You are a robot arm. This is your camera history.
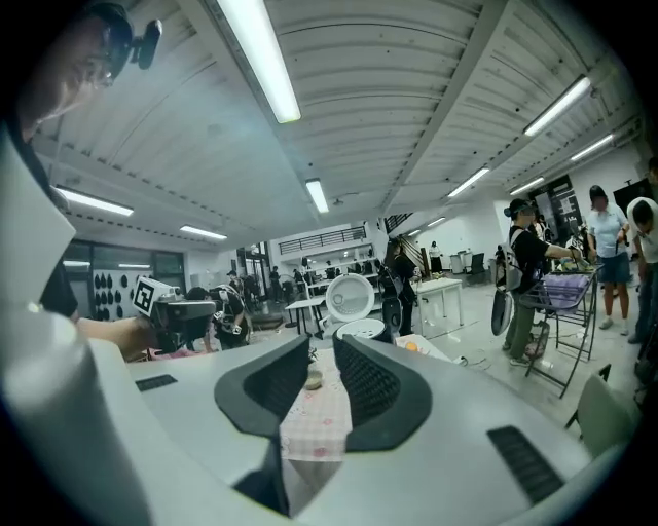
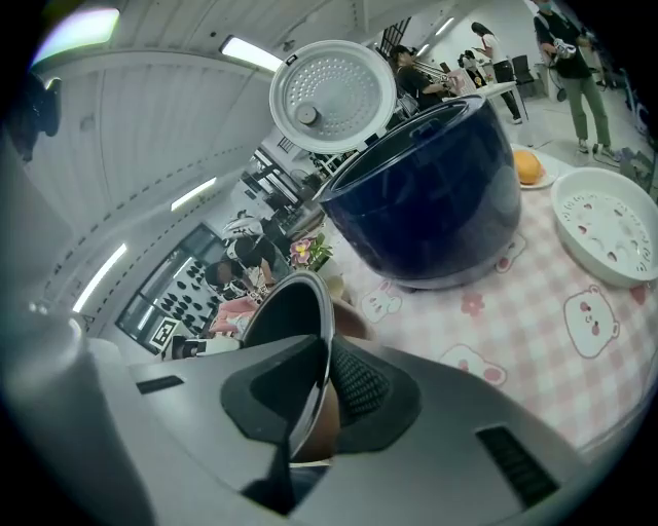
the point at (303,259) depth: 0.37m
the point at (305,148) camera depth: 0.30m
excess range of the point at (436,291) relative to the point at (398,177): 0.11m
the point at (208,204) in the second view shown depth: 3.80m
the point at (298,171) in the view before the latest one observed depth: 2.14m
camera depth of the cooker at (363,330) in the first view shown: 0.74m
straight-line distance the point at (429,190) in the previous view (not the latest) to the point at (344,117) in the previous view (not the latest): 3.05m
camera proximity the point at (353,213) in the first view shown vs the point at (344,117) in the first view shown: the point at (344,117) in the first view shown
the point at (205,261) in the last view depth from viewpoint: 3.48m
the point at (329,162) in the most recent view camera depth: 3.01m
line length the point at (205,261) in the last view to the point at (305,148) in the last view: 4.55m
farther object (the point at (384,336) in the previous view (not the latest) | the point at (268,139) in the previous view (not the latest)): the point at (268,139) in the previous view (not the latest)
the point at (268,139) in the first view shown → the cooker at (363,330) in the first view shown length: 1.83m
